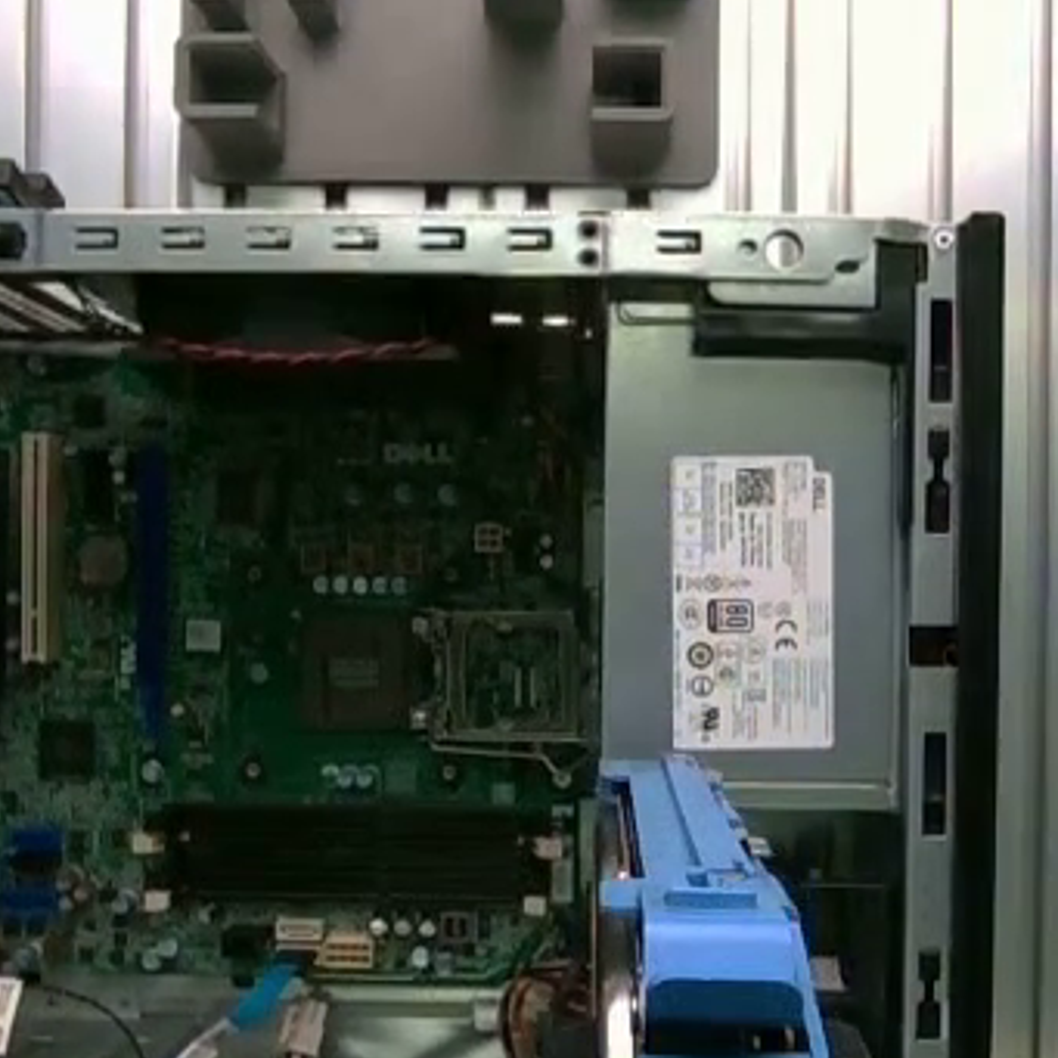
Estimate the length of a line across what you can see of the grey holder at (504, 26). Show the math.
Real size ≈ 20.4 cm
Edge pixels: (187, 13), (718, 13)
Apparent size = 718 − 187 = 531 px
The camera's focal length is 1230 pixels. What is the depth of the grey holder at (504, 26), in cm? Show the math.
Distance = focal length × real size / apparent size = 1230 × 20.4 / 531 = 47.3 cm
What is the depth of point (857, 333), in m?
0.317
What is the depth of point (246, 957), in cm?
45.8
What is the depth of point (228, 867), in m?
0.462
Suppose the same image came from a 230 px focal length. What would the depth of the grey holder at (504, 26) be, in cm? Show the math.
Distance = focal length × real size / apparent size = 230 × 20.4 / 531 = 8.8 cm
